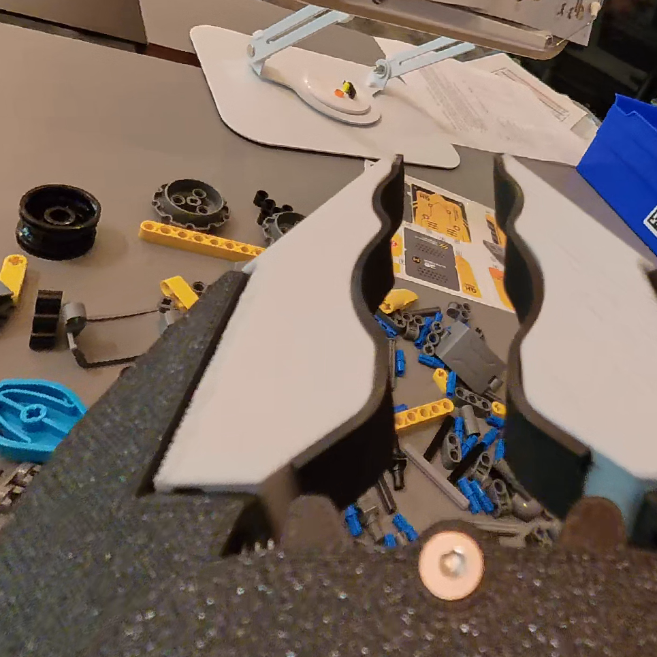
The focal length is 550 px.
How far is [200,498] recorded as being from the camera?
7.1 cm

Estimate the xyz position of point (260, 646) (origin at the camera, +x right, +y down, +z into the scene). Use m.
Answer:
(-0.004, 0.026, 0.055)

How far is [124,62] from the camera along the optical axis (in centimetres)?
40.0

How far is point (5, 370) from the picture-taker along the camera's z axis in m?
0.248

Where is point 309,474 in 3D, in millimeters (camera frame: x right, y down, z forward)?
(-1, 16, 72)

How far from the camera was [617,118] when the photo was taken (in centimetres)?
53.7

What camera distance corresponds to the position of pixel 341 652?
0.176ft

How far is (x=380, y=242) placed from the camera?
3.97 inches

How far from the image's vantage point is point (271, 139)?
40.0cm

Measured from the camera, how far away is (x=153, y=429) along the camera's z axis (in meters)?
0.079

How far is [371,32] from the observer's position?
3.430 ft

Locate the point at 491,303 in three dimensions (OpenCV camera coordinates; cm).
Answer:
(11.8, -2.0, 38.0)
